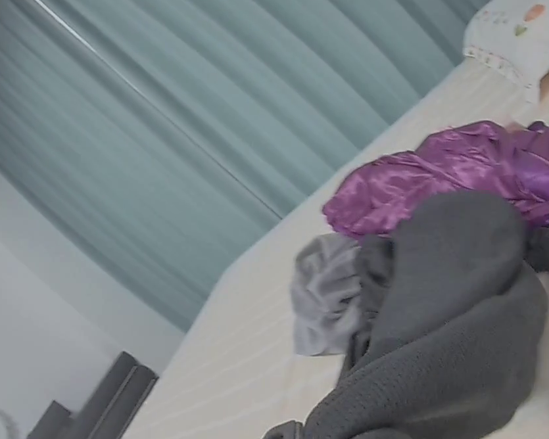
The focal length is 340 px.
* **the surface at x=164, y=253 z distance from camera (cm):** 242
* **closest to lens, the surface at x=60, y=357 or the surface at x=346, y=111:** surface at x=346, y=111
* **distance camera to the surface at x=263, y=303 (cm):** 88
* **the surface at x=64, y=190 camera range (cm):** 243
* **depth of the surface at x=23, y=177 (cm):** 251
